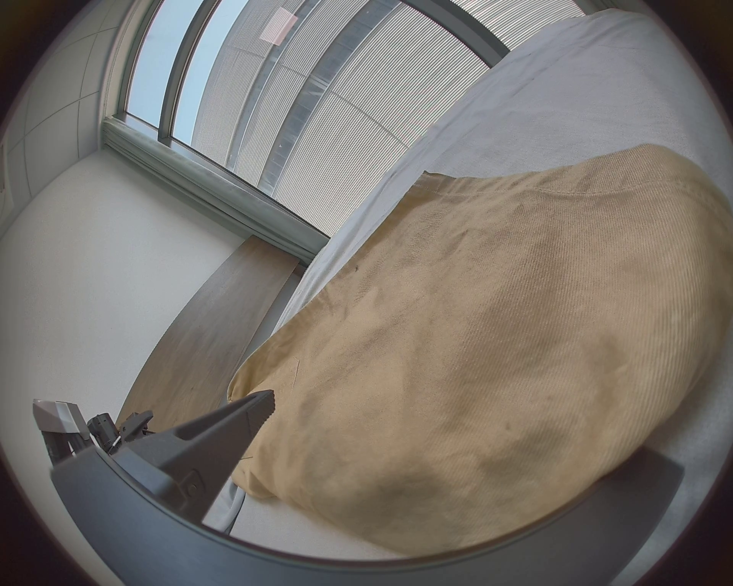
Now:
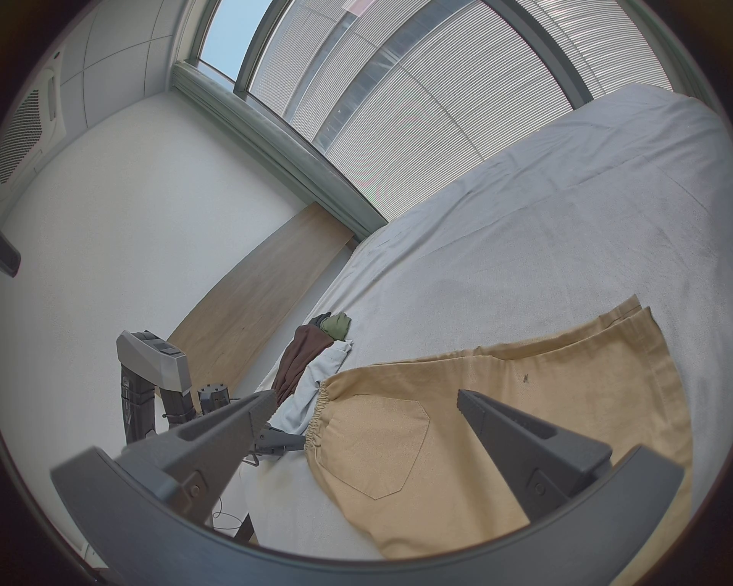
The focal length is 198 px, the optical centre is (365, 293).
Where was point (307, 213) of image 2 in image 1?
[245, 249]
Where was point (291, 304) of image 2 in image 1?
[240, 351]
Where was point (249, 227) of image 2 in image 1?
[185, 275]
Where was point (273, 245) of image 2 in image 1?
[212, 290]
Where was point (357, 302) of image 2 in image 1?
hidden
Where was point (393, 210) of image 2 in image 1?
[333, 225]
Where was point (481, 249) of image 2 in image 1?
hidden
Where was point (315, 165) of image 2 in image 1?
[244, 197]
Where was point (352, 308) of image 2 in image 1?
hidden
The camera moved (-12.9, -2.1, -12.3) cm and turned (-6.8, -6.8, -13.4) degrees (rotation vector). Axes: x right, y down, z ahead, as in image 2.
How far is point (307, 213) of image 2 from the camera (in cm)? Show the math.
In image 1: (245, 249)
Lens distortion: too large to triangulate
Estimated depth ≈ 129.2 cm
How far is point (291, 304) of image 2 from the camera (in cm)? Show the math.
In image 1: (240, 351)
Lens distortion: too large to triangulate
Estimated depth ≈ 104.5 cm
